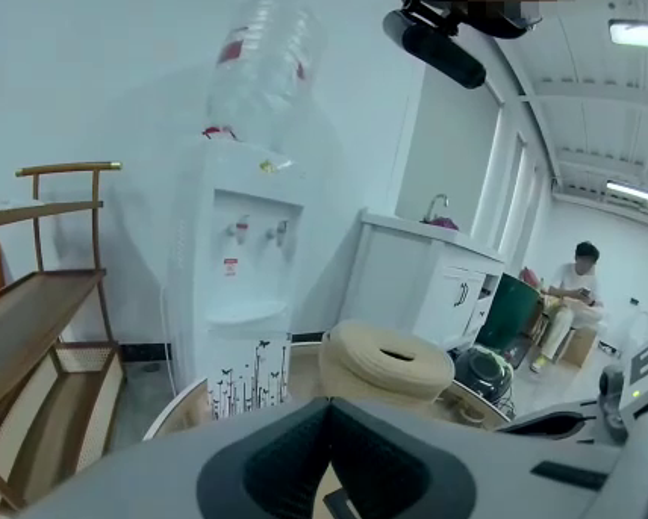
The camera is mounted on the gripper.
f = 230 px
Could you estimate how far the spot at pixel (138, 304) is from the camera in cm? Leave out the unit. 75.0
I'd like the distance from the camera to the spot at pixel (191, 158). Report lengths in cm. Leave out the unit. 46.0
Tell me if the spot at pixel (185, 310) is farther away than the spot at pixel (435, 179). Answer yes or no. No.
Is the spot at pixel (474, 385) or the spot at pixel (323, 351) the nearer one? spot at pixel (323, 351)
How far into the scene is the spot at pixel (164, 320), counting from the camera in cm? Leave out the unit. 80.1
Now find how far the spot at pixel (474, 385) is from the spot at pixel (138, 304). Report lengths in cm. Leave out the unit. 151.1
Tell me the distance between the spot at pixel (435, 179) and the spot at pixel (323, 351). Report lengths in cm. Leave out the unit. 155.9
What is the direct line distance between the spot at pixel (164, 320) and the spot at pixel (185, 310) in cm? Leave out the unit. 45.4
